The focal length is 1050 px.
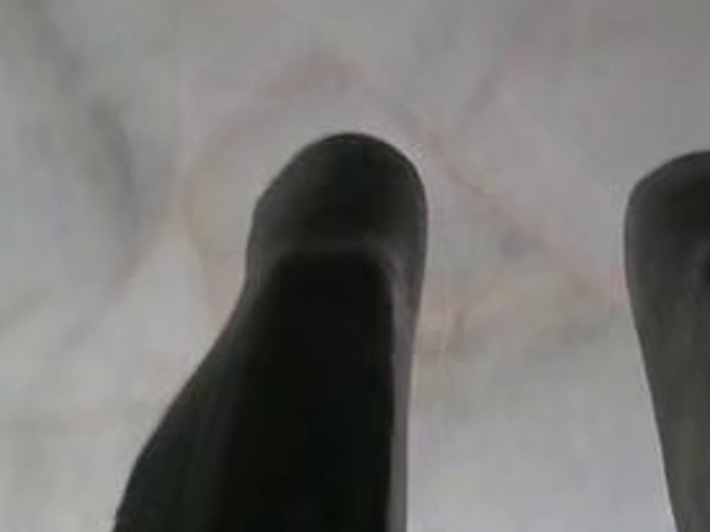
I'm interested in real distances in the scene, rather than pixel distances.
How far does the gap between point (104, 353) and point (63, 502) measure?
0.11 m

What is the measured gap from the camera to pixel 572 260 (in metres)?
0.64

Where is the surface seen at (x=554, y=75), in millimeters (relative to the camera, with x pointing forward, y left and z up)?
(636, -125, 119)

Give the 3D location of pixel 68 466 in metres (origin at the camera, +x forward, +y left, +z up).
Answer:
(0.739, 0.190, -0.133)

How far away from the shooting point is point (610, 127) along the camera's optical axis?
62.9 cm

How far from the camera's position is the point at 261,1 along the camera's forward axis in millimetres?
678

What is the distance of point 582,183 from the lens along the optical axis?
636 mm

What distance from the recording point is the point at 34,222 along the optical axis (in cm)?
72.9

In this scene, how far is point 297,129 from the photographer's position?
0.68 m

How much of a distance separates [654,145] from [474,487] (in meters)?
0.24

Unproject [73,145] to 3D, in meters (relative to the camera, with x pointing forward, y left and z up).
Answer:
(0.717, 0.188, 0.083)

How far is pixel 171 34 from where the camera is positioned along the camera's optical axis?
0.69m

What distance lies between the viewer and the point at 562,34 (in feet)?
2.08

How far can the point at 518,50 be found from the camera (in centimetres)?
64.0
